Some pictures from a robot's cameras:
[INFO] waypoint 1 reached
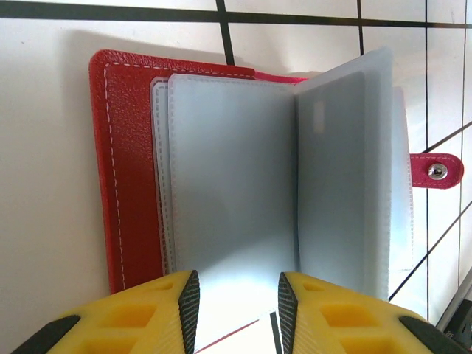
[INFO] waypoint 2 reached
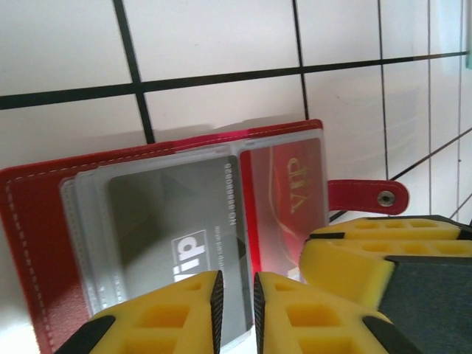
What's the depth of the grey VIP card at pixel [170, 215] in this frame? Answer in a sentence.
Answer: Looking through the camera, the grey VIP card at pixel [170, 215] is about 11.0 centimeters away.
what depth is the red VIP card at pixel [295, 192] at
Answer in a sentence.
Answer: Seen from the camera, the red VIP card at pixel [295, 192] lies at a depth of 15.5 centimeters.
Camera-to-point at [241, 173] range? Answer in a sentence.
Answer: The point at [241, 173] lies at roughly 13.1 centimeters from the camera.
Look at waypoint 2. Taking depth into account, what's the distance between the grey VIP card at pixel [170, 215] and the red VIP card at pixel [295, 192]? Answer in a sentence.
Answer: The distance separating the grey VIP card at pixel [170, 215] and the red VIP card at pixel [295, 192] is roughly 7.3 centimeters.
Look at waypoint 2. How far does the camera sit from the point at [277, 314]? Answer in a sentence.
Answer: Relative to the camera, the point at [277, 314] sits at a depth of 6.4 centimeters.
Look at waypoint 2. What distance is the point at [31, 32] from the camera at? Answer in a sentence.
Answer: The depth at the point at [31, 32] is 9.0 centimeters.
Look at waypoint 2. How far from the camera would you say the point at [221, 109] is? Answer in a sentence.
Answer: The distance between the lens and the point at [221, 109] is 13.6 centimeters.
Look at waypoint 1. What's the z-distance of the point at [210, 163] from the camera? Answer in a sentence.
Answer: The point at [210, 163] sits 9.8 centimeters from the camera.
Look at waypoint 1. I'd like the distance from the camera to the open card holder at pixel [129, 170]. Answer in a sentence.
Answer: The distance from the camera to the open card holder at pixel [129, 170] comes out to 8.4 centimeters.
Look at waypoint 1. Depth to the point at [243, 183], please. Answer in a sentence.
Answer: The distance between the lens and the point at [243, 183] is 10.8 centimeters.
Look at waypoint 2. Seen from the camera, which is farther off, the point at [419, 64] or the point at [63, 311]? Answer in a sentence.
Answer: Comparing how far the point at [419, 64] and the point at [63, 311] are from the camera, the farther is the point at [419, 64].
